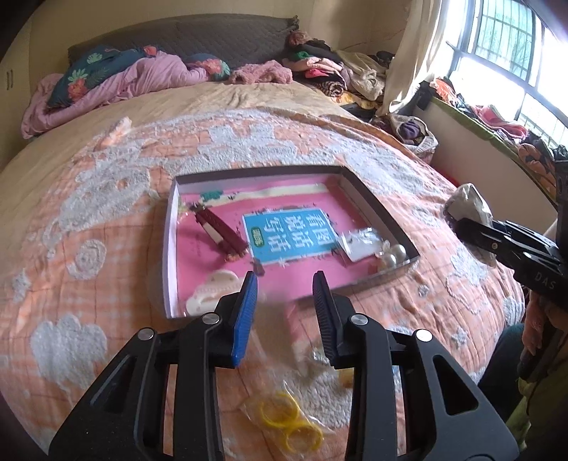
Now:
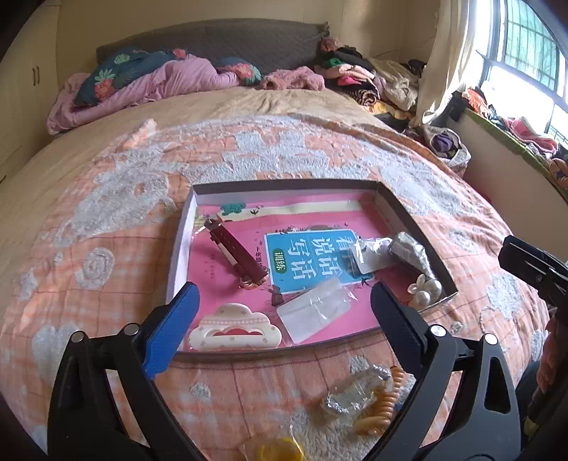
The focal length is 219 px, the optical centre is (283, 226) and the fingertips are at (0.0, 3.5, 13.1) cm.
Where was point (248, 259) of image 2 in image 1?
[232, 235]
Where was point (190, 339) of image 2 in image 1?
[187, 307]
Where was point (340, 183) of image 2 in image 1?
[308, 169]
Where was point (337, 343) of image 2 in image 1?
[314, 303]
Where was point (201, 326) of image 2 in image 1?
[195, 294]
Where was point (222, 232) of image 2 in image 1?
[207, 214]
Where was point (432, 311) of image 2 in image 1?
[398, 274]
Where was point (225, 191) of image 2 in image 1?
[204, 180]
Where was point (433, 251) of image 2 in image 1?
[396, 225]
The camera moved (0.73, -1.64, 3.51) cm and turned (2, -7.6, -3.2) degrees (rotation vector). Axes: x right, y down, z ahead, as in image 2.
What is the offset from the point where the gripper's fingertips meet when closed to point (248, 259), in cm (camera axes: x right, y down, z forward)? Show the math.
Same point in image 1: (232, 235)
Lens distortion: small
With the camera's turn undone = (232, 235) rotated by (-2, 7.6, 3.2) degrees = (261, 240)
Shift in y = 240 − 259 = -19 px
Pixels from centre = 240 − 226 = 14 px
Depth = (focal length × move down − pixels from centre × move ahead) / shift = (219 × (-1.64) − 14 × 3.51) / (-19) = (-359.16 − 49.14) / (-19) = -408.3 / (-19) = 21.5 cm
Right of the camera = (x − centre x) × depth / focal length = (248 − 283) × 21.5 / 219 = -3.4 cm
Down from the camera = (y − centre y) × depth / focal length = (259 − 226) × 21.5 / 219 = 3.2 cm
Offset = (right, down, depth) − fingertips = (-3.4, 3.2, 21.5) − (0.0, 3.5, 13.1) = (-3.4, -0.3, 8.4) cm
Is that point where the fingertips would close? no
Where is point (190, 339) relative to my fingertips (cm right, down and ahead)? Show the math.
Same point in image 1: (187, 307)
Lens distortion: too large to triangulate
Estimated depth ≈ 14.9 cm
Right of the camera ≈ -7.5 cm
Down from the camera ≈ 9.2 cm
Offset = (right, down, depth) − fingertips = (-7.5, 9.2, 14.9) − (0.0, 3.5, 13.1) = (-7.5, 5.7, 1.8) cm
Is that point where the fingertips would close? no
